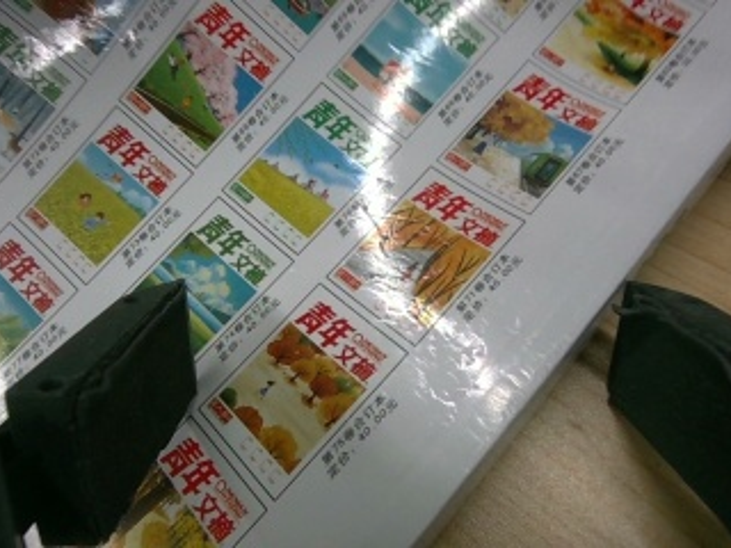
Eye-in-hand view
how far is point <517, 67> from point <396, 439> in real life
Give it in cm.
9.5 cm

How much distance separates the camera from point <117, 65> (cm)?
14.7 cm

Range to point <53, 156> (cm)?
14.1 cm

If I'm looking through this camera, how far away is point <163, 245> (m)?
0.126 m

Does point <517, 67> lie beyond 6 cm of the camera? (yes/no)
yes

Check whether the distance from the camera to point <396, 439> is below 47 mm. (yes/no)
no

